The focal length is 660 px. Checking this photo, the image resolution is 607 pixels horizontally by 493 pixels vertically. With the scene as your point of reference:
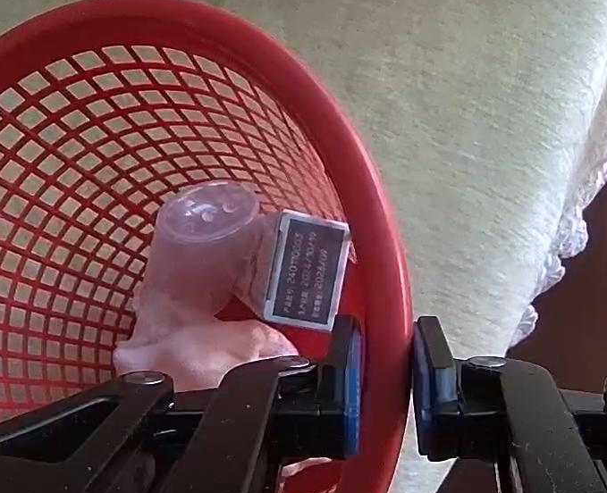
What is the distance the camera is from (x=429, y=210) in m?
0.335

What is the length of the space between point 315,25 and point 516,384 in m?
0.307

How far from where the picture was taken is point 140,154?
0.727 ft

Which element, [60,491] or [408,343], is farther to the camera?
[408,343]

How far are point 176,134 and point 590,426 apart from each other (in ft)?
0.544

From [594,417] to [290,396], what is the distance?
45mm

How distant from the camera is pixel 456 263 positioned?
0.332 meters

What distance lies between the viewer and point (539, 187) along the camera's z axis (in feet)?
1.110

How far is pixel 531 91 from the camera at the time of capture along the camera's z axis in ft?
1.118

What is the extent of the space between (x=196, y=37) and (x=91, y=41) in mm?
34

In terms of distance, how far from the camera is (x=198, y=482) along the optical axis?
0.225 ft

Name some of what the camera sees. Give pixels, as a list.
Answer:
- red mesh basket (118, 234)
- pink cup (207, 243)
- small grey box (310, 279)

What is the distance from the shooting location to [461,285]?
13.07 inches

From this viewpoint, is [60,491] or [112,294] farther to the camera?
[112,294]

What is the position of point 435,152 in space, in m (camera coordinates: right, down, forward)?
(0.069, -0.049, 0.339)

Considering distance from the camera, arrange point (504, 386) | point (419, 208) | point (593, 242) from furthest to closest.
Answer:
point (593, 242) > point (419, 208) > point (504, 386)

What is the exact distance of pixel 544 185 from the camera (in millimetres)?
339

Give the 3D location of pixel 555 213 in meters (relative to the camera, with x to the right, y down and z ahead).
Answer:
(0.137, -0.017, 0.344)
